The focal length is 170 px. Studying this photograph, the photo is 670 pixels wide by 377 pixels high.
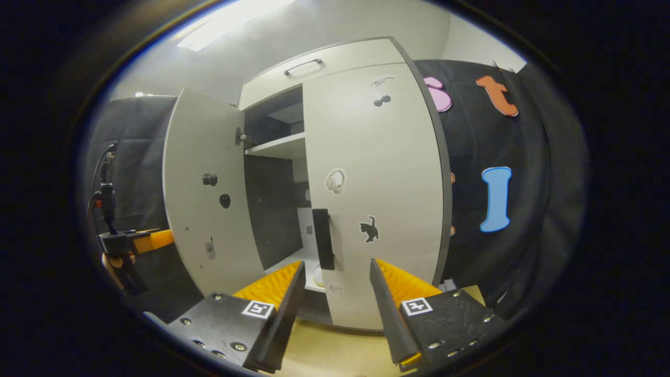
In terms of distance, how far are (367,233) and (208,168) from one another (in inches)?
16.46

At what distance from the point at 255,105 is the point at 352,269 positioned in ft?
1.903

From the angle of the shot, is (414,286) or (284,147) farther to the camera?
(284,147)

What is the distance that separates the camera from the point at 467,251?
0.560 meters

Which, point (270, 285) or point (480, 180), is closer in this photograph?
point (270, 285)

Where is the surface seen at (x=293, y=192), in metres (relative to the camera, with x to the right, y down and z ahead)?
(-0.179, -0.001, 0.689)

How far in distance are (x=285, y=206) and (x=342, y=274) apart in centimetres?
37.9

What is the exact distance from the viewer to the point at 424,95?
0.250 metres

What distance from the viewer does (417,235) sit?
286 mm

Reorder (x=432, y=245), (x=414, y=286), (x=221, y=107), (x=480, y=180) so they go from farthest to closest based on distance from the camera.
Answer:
(x=480, y=180), (x=221, y=107), (x=432, y=245), (x=414, y=286)

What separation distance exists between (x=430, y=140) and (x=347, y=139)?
0.525ft

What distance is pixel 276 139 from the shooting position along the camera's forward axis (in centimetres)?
58.6

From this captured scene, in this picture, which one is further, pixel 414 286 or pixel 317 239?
pixel 317 239

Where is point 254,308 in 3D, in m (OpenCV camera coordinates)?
(-0.042, 0.068, 0.060)

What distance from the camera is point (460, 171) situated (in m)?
0.548

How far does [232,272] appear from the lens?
1.177 feet

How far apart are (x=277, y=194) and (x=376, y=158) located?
1.368 feet

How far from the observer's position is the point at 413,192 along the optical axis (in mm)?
282

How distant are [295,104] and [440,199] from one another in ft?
1.646

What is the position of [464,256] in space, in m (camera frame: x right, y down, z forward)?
(0.601, 0.338, 0.569)

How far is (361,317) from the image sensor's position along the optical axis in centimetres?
35.7

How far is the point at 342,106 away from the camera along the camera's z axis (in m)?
0.313

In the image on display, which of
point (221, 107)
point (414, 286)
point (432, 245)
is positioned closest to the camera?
point (414, 286)
